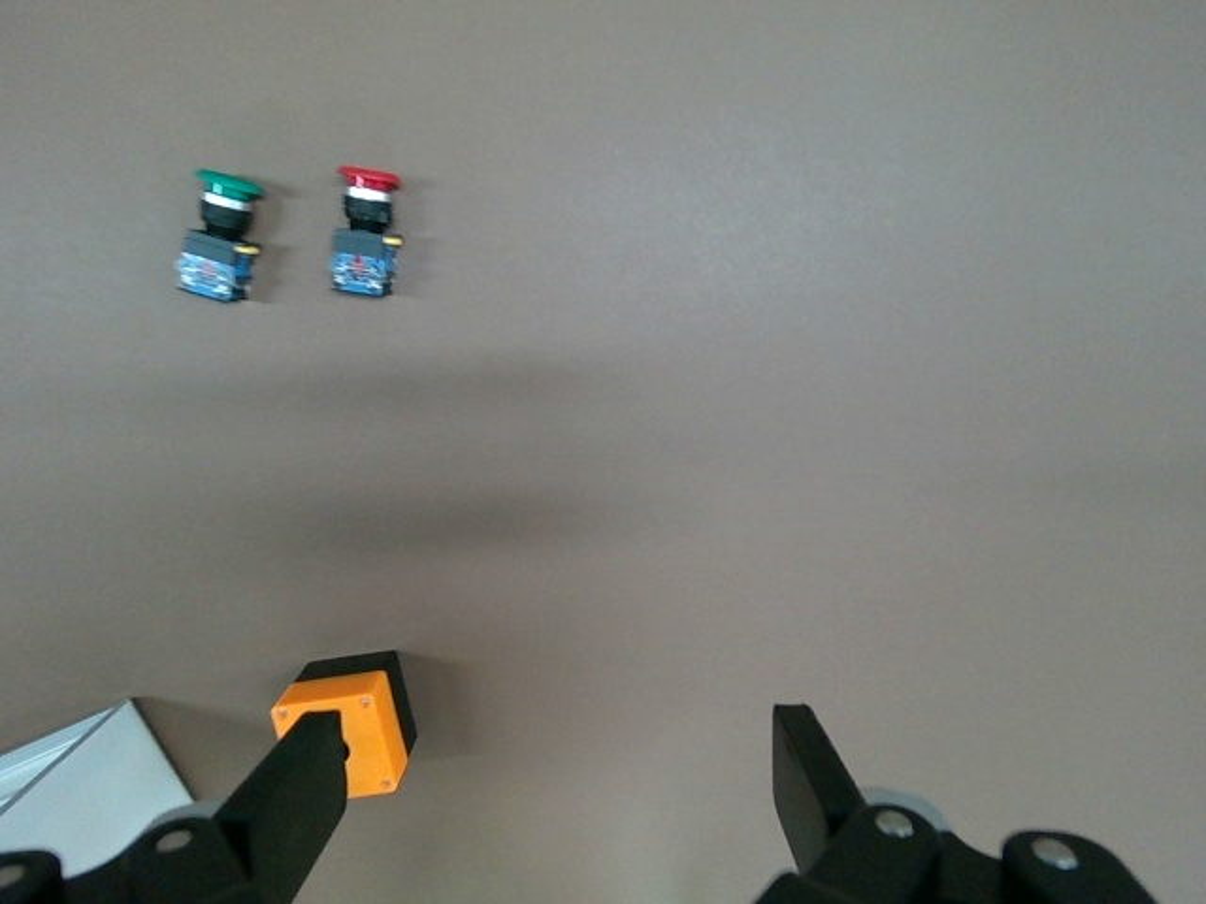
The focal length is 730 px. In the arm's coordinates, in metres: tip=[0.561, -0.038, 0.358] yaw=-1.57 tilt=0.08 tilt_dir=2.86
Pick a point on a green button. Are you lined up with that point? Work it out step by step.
Green button: at (223, 230)
Where the gripper would land: (599, 438)
Offset right in the image ≈ -0.238 m
Offset up in the image ≈ 0.145 m
Image right, in the arm's axes = (cos(yaw), sin(yaw)) = (cos(-1.57), sin(-1.57)) = (0.001, -1.000)
Image up, in the arm's axes = (-sin(yaw), cos(yaw)) = (1.000, 0.001)
Move = offset right · image right + offset up · image up = -0.238 · (0.001, -1.000) + 0.145 · (1.000, 0.001) = (0.145, 0.238) m
Target = tip + move = (0.561, -0.038) + (0.145, 0.238) = (0.706, 0.200) m
Length of the move = √(0.145² + 0.238²) = 0.279 m
Lined up (within 0.02 m)? 0.279 ≥ 0.02, so no
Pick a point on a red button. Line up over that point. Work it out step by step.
Red button: at (368, 230)
Where the gripper would land: (599, 438)
Offset right in the image ≈ -0.145 m
Offset up in the image ≈ 0.143 m
Image right, in the arm's axes = (cos(yaw), sin(yaw)) = (cos(-1.57), sin(-1.57)) = (0.001, -1.000)
Image up, in the arm's axes = (-sin(yaw), cos(yaw)) = (1.000, 0.001)
Move = offset right · image right + offset up · image up = -0.145 · (0.001, -1.000) + 0.143 · (1.000, 0.001) = (0.143, 0.145) m
Target = tip + move = (0.561, -0.038) + (0.143, 0.145) = (0.704, 0.107) m
Length of the move = √(0.143² + 0.145²) = 0.204 m
Lined up before moving (within 0.02 m)? 0.204 ≥ 0.02, so no
